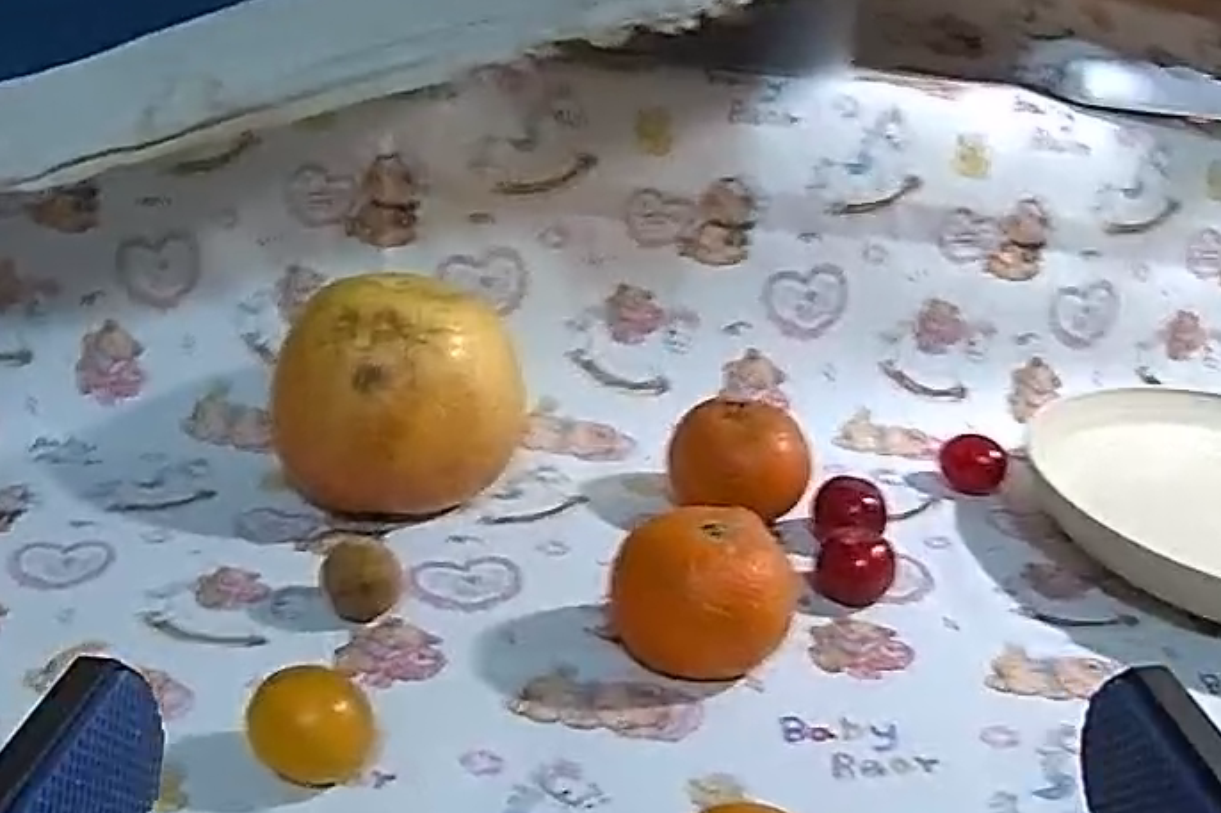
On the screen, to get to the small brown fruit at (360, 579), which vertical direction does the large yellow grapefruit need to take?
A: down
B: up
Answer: A
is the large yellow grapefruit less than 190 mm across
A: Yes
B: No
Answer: A
